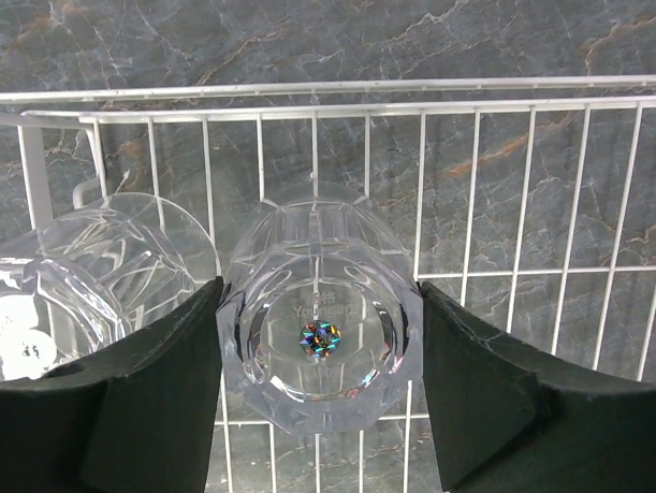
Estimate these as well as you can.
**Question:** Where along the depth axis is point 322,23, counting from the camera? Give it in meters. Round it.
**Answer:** 0.23 m

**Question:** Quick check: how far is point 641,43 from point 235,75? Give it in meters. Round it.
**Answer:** 0.23 m

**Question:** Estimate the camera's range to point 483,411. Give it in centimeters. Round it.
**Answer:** 8 cm

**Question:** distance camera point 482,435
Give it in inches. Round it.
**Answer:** 3 in

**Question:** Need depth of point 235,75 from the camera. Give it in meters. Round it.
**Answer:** 0.24 m

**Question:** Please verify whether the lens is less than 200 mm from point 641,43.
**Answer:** no

